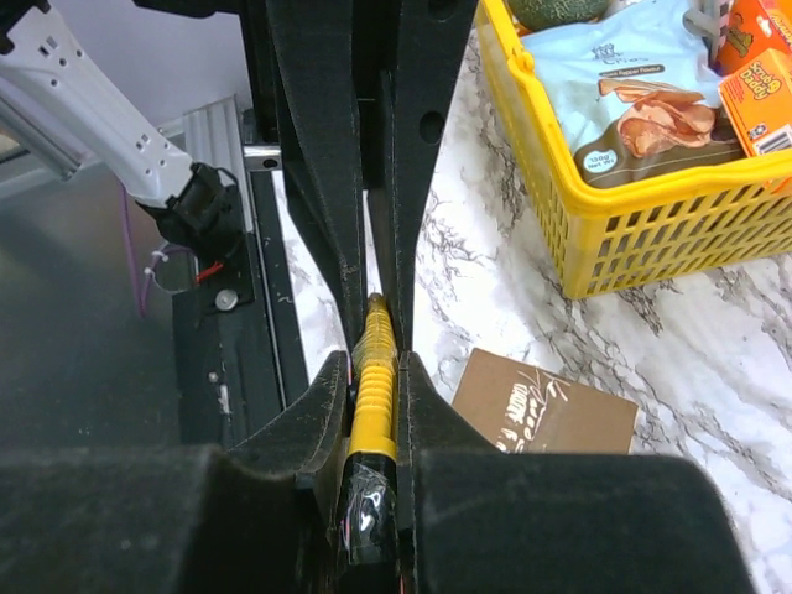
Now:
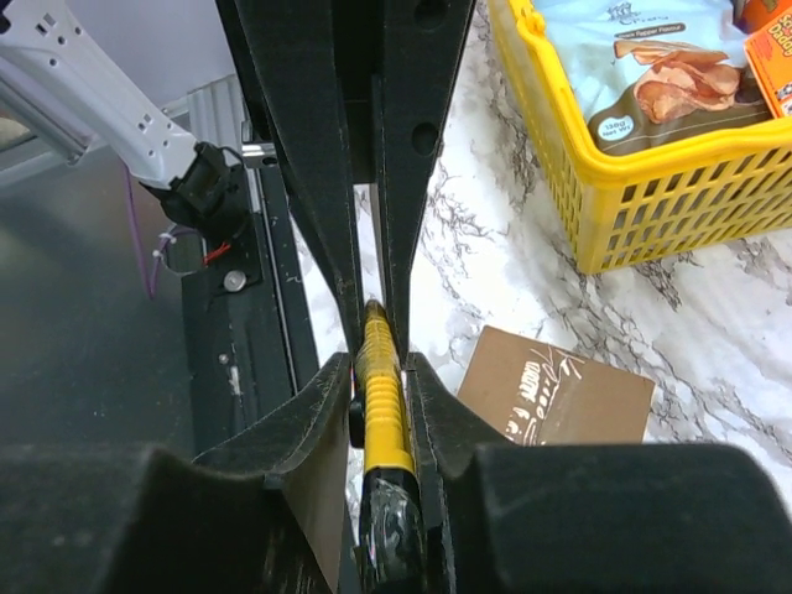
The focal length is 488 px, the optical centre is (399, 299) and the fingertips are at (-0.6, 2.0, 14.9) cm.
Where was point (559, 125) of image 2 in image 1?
[547, 157]
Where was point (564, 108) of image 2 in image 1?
[552, 141]
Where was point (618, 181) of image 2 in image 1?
[602, 212]
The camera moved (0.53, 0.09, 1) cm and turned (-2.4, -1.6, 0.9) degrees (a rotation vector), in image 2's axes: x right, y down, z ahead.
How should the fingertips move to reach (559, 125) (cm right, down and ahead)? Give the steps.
Same point in image 1: (547, 157)
Lens distortion: small
Without the rotation = (547, 157) rotated by (2.4, 1.6, -0.9) degrees = (562, 131)
Disparity in y = 131 - 125 = 6 px, too small to triangulate
Depth by eye ≈ 32.9 cm
Right of the camera = (x - centre x) · depth / focal length = (559 - 399) · 32.9 / 488 = 10.8 cm
Down from the camera = (y - centre y) · depth / focal length = (125 - 299) · 32.9 / 488 = -11.7 cm
From the fingertips = (right, down, depth) - fingertips = (10.8, -11.7, 32.9) - (-0.6, 2.0, 14.9) = (11.4, -13.7, 18.0) cm
If I closed now, would that point be between the fingertips? no
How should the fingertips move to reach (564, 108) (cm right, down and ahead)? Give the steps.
Same point in image 1: (552, 141)
Lens distortion: small
Without the rotation = (552, 141) rotated by (2.4, 1.6, -0.9) degrees = (567, 114)
Disparity in y = 114 - 108 = 6 px, too small to triangulate
Depth by eye ≈ 32.0 cm
Right of the camera ≈ 11.0 cm
Down from the camera ≈ -12.7 cm
From the fingertips = (right, down, depth) - fingertips = (11.0, -12.7, 32.0) - (-0.6, 2.0, 14.9) = (11.6, -14.7, 17.1) cm
If I closed now, would that point be between the fingertips? no
